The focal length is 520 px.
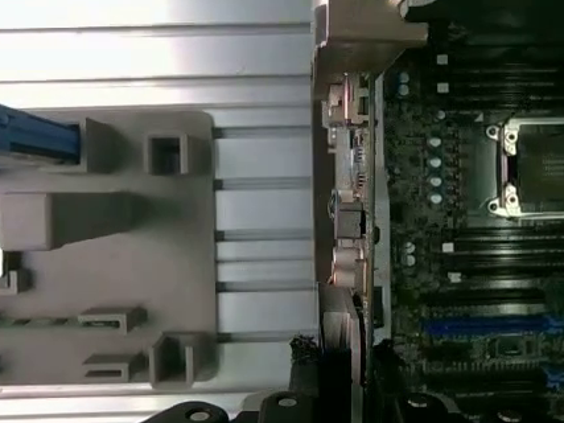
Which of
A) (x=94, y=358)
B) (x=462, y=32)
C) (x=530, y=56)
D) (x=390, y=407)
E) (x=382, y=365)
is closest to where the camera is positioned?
(x=390, y=407)

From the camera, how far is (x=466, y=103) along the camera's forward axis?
1.224ft

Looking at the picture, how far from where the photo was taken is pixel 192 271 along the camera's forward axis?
40.5 centimetres

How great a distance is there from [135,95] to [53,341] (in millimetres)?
197

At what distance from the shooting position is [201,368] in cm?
39.0

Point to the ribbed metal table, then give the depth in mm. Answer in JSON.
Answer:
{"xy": [97, 12], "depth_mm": 407}

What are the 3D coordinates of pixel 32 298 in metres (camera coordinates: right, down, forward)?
(-0.189, 0.066, 0.410)

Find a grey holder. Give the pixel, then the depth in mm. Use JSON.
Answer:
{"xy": [138, 276], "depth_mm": 406}

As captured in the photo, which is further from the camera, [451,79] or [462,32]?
[451,79]

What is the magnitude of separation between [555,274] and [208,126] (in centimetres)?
28.4

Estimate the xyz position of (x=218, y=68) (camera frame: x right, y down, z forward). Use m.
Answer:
(-0.048, -0.110, 0.402)

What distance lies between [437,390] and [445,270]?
9.1 centimetres

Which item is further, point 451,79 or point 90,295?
point 90,295

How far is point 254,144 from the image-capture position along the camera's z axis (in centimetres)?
40.3

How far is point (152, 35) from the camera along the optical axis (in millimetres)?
405

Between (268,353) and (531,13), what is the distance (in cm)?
29.9

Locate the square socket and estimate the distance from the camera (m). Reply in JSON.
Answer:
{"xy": [555, 164], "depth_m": 0.371}

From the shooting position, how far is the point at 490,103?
372 millimetres

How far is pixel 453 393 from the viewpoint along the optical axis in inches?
15.10

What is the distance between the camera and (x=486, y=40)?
1.192 feet

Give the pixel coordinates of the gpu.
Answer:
(346, 210)
